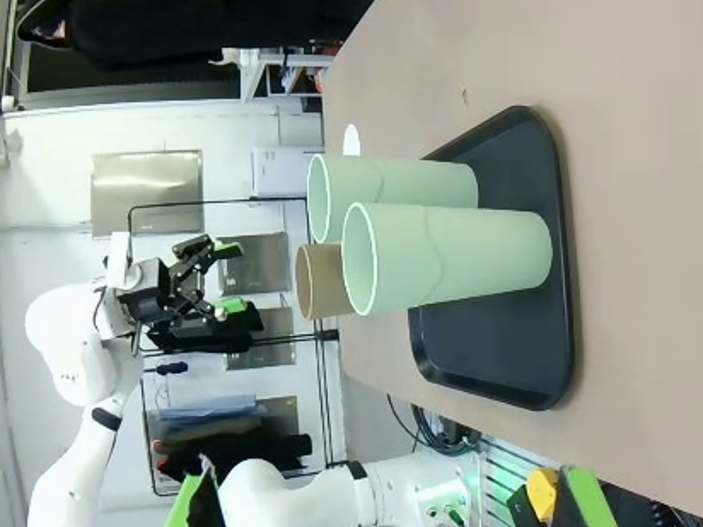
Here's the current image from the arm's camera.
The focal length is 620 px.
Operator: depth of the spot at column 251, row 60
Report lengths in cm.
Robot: About 322.6 cm.
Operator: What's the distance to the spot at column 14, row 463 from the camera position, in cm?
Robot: About 378.1 cm.
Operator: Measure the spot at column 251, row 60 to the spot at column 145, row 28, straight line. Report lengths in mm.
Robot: About 1077 mm.
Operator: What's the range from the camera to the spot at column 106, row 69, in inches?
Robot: About 94.6 in.
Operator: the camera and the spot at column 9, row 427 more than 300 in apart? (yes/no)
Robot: No.
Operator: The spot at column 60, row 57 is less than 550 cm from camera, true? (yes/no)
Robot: Yes.
